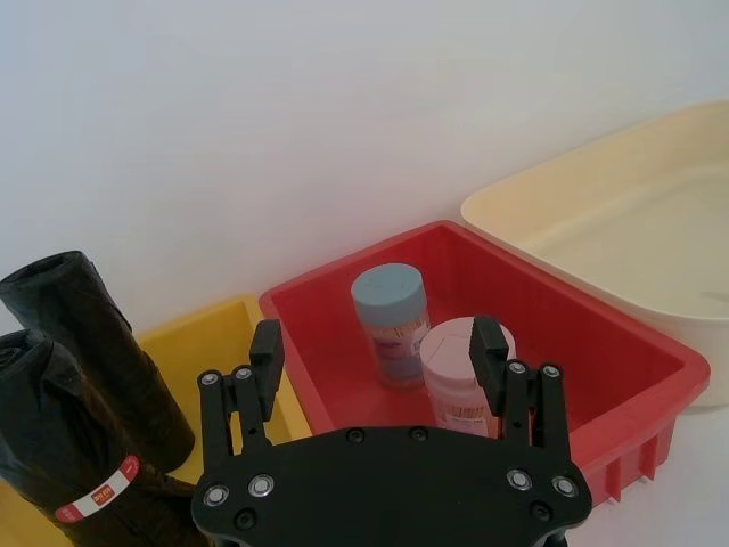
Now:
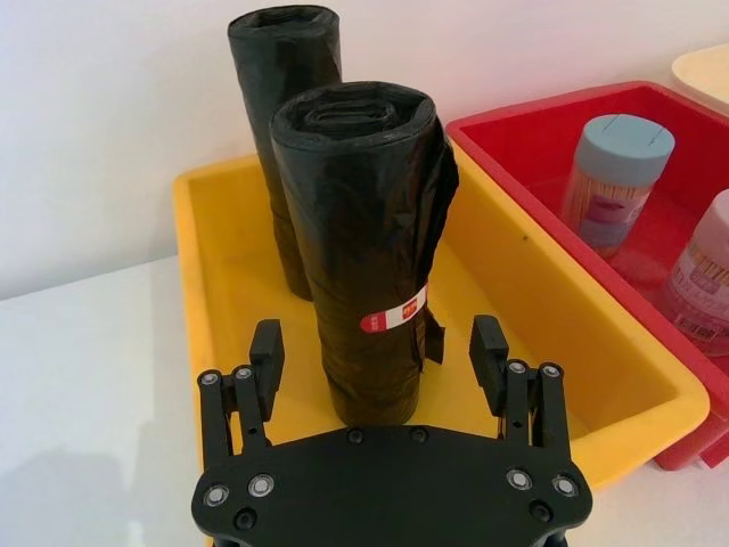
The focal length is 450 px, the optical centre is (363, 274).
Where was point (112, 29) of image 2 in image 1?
out of view
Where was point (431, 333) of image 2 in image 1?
hidden
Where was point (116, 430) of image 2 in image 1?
out of view
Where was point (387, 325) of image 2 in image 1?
[84, 513]
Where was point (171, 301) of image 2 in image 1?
hidden
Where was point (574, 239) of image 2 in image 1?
[312, 393]
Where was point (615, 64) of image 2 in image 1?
[428, 207]
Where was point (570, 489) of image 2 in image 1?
on the gripper
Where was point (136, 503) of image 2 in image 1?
out of view
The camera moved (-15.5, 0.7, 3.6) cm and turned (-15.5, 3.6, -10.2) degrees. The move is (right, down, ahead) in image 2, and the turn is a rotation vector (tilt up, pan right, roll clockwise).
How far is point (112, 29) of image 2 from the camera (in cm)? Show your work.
In image 1: out of view, so can't triangulate
Estimated depth ≈ 23.5 cm
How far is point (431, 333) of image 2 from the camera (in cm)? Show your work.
In image 1: hidden, so can't triangulate
Estimated depth ≈ 23.2 cm
